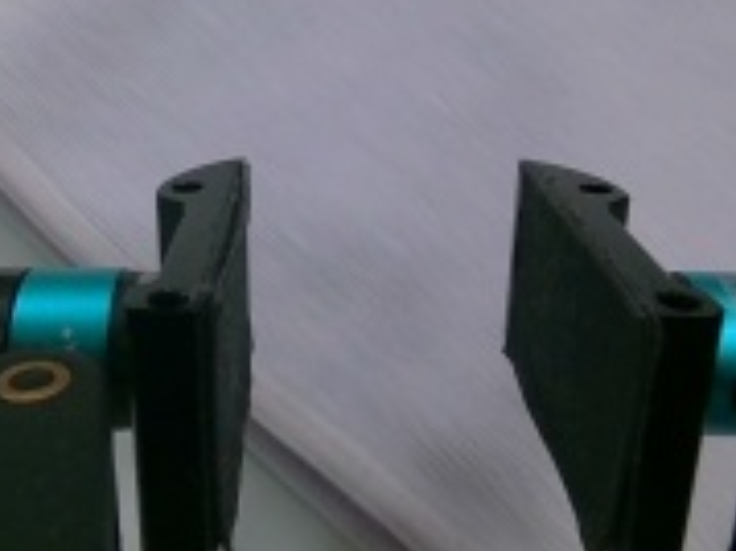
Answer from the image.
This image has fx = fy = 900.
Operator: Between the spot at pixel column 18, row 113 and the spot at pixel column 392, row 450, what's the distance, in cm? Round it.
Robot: 10 centimeters
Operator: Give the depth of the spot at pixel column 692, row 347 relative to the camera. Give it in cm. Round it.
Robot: 7 centimeters from the camera.
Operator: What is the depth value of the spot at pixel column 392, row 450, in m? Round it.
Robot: It's about 0.15 meters away.
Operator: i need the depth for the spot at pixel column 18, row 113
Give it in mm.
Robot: 172 millimeters.
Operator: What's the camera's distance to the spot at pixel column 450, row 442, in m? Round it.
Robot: That's 0.15 meters.
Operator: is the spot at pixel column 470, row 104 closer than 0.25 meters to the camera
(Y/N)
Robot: Y.
